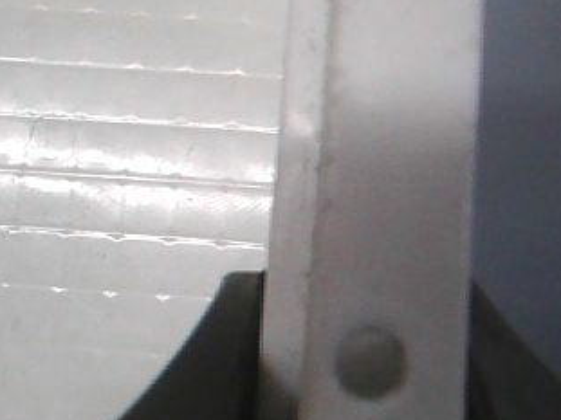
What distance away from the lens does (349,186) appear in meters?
0.086

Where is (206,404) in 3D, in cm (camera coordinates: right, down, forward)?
(-0.7, 1.8, 8.6)

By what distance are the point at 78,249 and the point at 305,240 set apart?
450mm

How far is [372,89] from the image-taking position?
0.088 meters

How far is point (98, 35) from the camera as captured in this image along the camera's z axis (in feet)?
1.990

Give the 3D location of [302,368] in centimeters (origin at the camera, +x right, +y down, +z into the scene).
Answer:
(0.2, 1.5, 8.6)

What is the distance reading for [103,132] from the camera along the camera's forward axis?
1.852 ft

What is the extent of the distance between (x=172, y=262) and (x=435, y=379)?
42.5cm

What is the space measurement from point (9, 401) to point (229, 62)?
0.800 feet

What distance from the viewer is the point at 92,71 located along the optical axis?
592mm

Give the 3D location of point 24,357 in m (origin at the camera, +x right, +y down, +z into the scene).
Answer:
(-0.135, 0.077, 0.496)

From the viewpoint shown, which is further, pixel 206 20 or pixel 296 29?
pixel 206 20

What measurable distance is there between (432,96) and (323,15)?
0.048ft

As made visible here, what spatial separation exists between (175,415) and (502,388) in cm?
3.1

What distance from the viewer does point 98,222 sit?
0.527 metres

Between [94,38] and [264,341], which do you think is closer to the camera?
[264,341]

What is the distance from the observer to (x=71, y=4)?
0.621 metres

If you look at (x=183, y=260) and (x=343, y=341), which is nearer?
(x=343, y=341)

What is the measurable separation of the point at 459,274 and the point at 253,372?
26 mm

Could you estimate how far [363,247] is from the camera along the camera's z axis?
8.5 cm

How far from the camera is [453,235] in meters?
0.085
